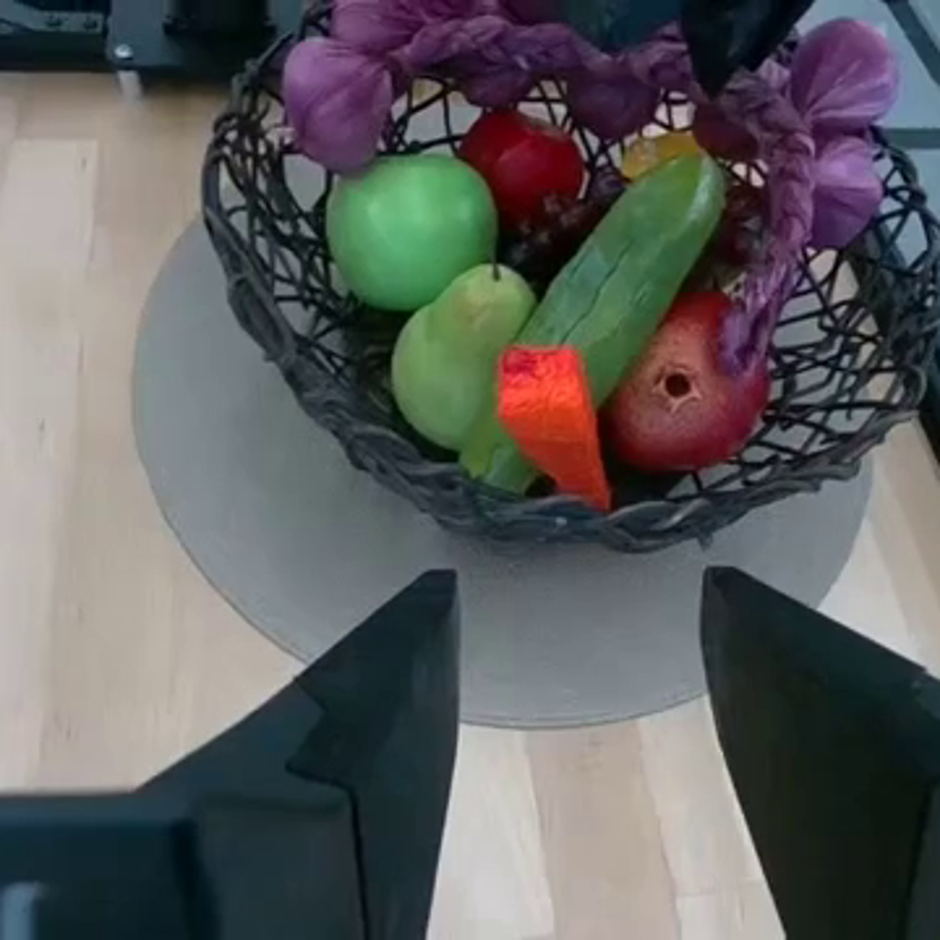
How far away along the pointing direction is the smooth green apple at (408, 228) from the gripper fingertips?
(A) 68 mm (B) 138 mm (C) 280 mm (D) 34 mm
C
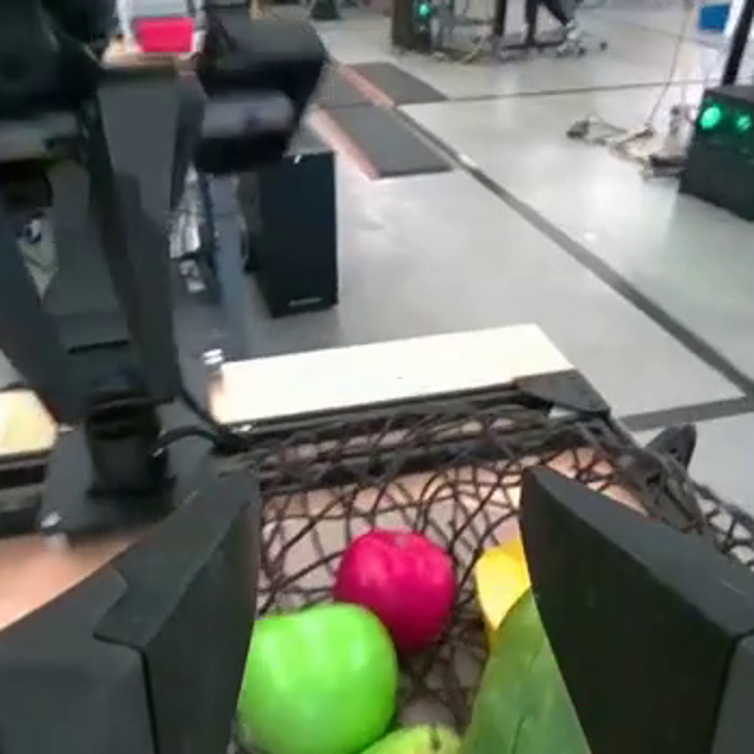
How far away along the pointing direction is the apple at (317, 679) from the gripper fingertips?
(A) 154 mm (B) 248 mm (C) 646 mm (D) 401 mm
A
